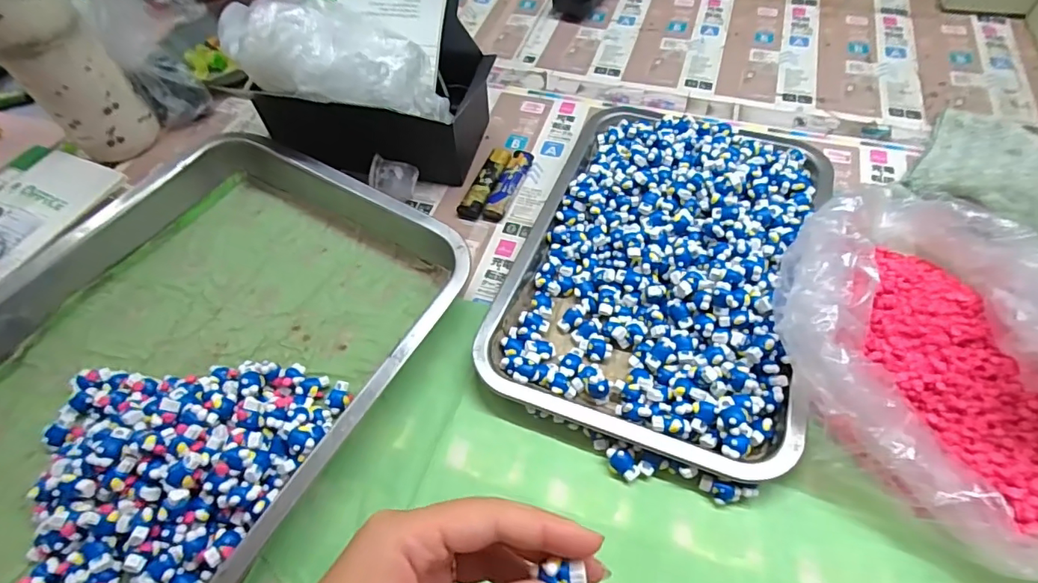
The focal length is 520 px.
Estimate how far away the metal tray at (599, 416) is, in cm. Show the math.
Edge pixels: (480, 323), (806, 444)
True span ≈ 26.1 cm
Span in pixels = √((806 - 480)² + (444 - 323)²) = 348 px
Distance = focal length × true span / span in pixels = 520 × 26.1 / 348 = 39.0 cm
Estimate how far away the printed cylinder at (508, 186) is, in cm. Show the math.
Edge pixels: (527, 151), (488, 220)
True span ≈ 7.1 cm
Span in pixels = √((527 - 488)² + (220 - 151)²) = 79 px
Distance = focal length × true span / span in pixels = 520 × 7.1 / 79 = 46.7 cm
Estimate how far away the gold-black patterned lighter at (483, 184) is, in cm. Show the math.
Edge pixels: (506, 149), (464, 219)
True span ≈ 7.3 cm
Span in pixels = √((506 - 464)² + (219 - 149)²) = 82 px
Distance = focal length × true span / span in pixels = 520 × 7.3 / 82 = 46.3 cm
